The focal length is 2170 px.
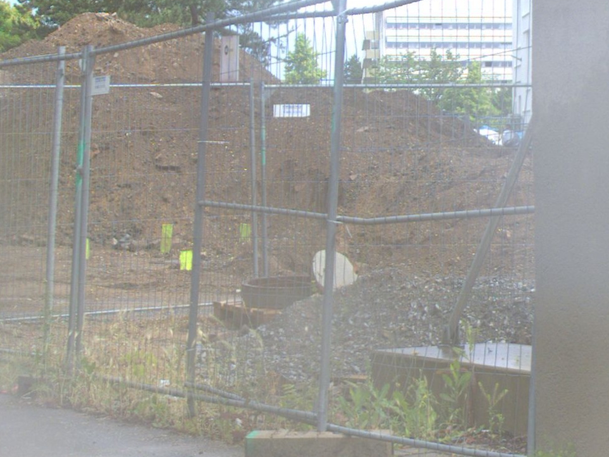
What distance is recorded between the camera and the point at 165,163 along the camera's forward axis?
1215 inches

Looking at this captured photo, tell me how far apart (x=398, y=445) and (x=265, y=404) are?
1.07 m

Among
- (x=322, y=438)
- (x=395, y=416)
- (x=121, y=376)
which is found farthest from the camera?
(x=121, y=376)

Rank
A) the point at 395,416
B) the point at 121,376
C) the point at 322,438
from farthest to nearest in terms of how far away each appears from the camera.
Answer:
1. the point at 121,376
2. the point at 395,416
3. the point at 322,438

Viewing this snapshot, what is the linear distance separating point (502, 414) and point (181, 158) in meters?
21.2

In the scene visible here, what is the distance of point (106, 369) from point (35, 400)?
2.21 feet

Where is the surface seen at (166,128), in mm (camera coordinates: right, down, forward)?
(-2002, -1428, 31501)

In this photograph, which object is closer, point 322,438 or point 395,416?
point 322,438

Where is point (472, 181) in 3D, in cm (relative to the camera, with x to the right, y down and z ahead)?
(212, -58, 2720)

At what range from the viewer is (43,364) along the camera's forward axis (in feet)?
42.2

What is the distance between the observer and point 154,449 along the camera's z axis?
9.71 metres

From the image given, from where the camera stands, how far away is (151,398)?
37.1 feet

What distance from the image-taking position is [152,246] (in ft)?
92.8

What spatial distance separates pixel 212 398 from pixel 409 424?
110 centimetres

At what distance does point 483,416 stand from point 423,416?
286mm

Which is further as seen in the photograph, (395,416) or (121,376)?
(121,376)

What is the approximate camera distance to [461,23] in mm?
8450

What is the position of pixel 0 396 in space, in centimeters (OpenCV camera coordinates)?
(-178, 98, 1281)

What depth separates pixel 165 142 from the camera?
31236 mm

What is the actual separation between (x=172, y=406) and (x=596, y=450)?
12.8ft

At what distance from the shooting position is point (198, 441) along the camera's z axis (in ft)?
33.2

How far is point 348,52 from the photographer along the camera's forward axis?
942cm
